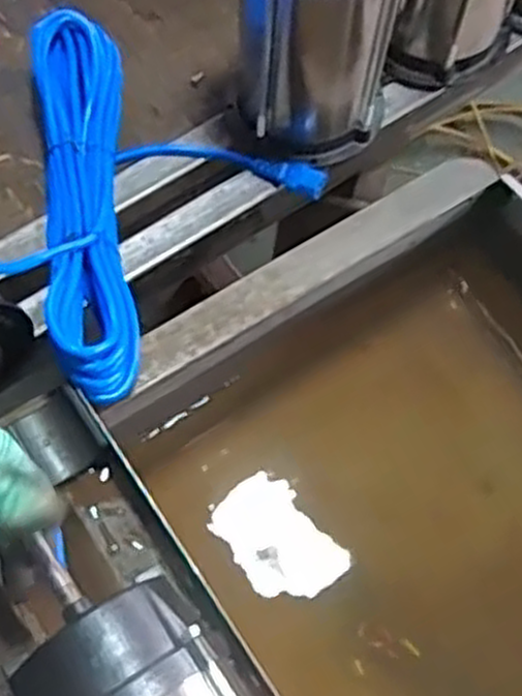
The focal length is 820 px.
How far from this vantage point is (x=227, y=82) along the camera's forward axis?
30.38 inches

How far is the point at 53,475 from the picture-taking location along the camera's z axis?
60.9 cm

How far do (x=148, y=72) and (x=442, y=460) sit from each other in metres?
0.480

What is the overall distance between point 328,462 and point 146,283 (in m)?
0.277

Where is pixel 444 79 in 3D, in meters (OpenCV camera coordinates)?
(0.169, -0.248, 0.782)

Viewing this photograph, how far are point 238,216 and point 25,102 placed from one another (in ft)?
0.751

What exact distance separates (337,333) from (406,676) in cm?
33.9

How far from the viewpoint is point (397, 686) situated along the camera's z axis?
75.9 cm

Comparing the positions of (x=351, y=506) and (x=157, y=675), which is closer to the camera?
(x=157, y=675)

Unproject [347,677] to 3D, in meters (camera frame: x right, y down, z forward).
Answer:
(0.080, 0.305, 0.757)

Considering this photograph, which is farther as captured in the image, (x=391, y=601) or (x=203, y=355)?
(x=391, y=601)

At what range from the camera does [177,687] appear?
45.3cm

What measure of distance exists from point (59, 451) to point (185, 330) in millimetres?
142

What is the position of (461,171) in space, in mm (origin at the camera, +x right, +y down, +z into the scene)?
(179, -158, 755)

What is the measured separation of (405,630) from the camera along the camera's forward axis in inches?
31.02

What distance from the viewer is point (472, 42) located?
0.766 meters

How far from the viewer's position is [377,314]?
2.829 ft

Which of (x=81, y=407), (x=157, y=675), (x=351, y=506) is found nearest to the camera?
(x=157, y=675)

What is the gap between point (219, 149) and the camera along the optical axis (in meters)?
0.745

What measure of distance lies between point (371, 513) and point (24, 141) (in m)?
0.491

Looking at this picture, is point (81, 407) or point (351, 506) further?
point (351, 506)

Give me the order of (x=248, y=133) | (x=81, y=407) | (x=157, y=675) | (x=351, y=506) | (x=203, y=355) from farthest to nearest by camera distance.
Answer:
1. (x=351, y=506)
2. (x=248, y=133)
3. (x=203, y=355)
4. (x=81, y=407)
5. (x=157, y=675)

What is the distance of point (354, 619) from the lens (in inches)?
31.01
